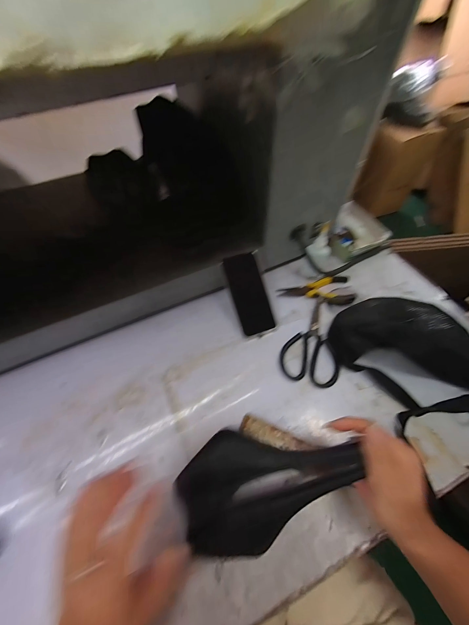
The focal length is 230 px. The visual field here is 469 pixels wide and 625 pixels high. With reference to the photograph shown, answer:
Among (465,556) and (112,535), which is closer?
(112,535)

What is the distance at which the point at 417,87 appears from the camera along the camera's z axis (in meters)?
1.337

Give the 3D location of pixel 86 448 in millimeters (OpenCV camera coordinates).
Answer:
(-242, 222, 382)

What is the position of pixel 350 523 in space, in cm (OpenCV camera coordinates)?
(15.3, 27.9, 31.0)

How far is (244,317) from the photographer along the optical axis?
458 millimetres

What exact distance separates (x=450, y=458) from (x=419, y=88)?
192.6 centimetres

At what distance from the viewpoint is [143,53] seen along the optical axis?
0.527ft

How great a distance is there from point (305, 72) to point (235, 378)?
1.405 feet

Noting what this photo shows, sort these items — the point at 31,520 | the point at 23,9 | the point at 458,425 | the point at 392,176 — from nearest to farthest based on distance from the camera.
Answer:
the point at 23,9 → the point at 31,520 → the point at 458,425 → the point at 392,176

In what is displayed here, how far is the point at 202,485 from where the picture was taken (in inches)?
11.22

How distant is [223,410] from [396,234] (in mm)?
2276

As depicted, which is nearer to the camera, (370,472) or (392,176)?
(370,472)

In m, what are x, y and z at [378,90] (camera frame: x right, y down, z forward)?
(0.202, -0.311, 0.330)

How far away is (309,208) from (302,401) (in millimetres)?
356

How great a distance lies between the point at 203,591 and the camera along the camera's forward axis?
0.930ft

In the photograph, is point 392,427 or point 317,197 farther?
point 317,197

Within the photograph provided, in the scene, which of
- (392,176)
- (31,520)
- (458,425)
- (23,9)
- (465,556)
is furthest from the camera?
(392,176)

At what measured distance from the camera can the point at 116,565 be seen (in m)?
0.185

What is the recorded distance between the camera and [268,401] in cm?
40.1

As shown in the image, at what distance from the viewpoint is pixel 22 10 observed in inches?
6.04

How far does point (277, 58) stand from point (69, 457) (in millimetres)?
596

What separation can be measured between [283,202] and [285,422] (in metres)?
0.378

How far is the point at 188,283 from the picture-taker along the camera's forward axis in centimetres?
49.6
